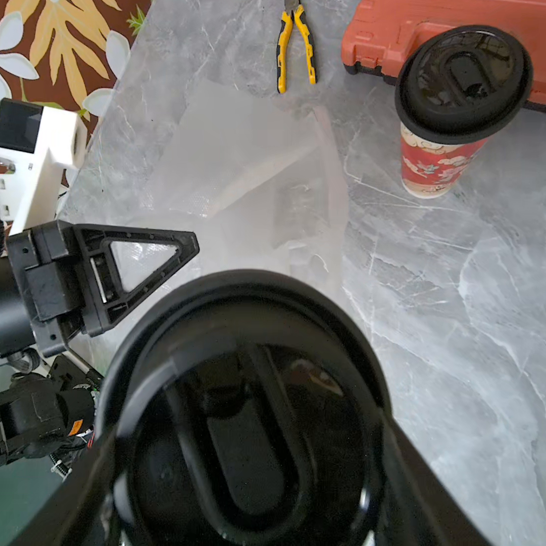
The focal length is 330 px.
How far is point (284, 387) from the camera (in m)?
0.085
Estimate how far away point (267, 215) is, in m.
0.480
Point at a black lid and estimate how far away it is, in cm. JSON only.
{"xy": [465, 84], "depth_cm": 24.3}
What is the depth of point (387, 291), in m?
0.403
